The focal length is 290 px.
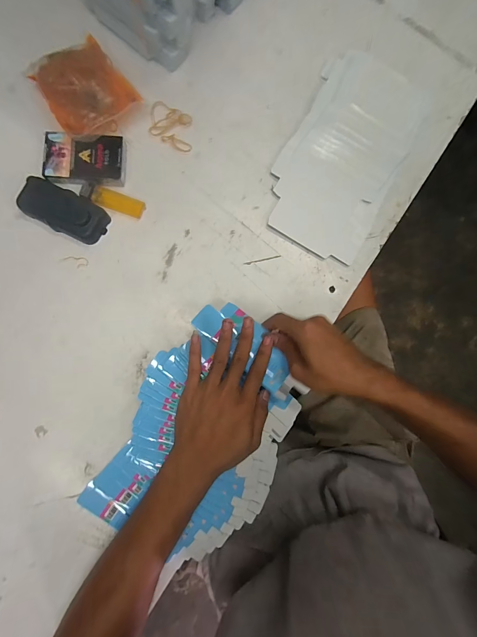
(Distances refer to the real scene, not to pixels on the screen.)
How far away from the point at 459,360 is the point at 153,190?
3.804ft

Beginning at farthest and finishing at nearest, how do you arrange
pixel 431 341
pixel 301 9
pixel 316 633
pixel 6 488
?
pixel 431 341, pixel 301 9, pixel 6 488, pixel 316 633

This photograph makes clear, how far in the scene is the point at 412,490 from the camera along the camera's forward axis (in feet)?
1.352

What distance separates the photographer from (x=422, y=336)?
41.14 inches

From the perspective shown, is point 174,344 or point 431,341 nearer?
point 174,344

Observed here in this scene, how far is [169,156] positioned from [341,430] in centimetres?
46.7

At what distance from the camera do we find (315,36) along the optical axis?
1.432 ft

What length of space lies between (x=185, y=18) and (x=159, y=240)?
276 mm

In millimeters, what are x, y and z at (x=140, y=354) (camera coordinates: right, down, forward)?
(-126, 46, 374)

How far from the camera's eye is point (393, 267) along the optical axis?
1105 mm

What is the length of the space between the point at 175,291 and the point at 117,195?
15.0 centimetres

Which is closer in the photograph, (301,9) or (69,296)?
(69,296)

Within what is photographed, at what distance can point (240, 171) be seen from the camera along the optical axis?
16.16 inches

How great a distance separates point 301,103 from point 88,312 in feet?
1.376

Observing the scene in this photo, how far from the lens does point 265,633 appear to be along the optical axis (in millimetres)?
258

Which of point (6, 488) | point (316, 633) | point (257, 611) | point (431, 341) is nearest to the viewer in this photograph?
point (316, 633)

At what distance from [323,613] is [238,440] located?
149 mm

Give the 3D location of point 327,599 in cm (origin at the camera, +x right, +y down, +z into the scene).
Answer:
(7.3, 22.9, 23.7)

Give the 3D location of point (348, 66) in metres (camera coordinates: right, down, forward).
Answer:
(0.159, -0.363, 0.419)

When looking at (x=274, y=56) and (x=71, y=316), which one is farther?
(x=274, y=56)

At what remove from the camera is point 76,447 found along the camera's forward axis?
358 millimetres

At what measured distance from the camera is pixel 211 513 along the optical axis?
0.343m

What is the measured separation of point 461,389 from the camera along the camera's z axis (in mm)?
1029
